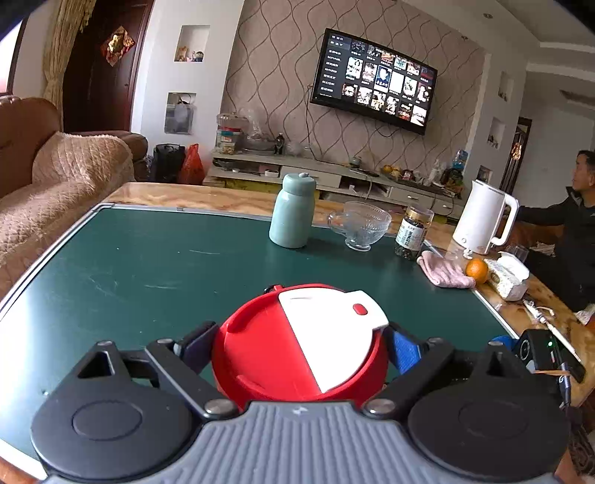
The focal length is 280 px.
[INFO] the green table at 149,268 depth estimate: 38 cm.
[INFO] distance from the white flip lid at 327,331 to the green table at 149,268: 35 cm.
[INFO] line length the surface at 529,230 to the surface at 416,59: 174 cm.
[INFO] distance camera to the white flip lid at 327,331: 13 cm.
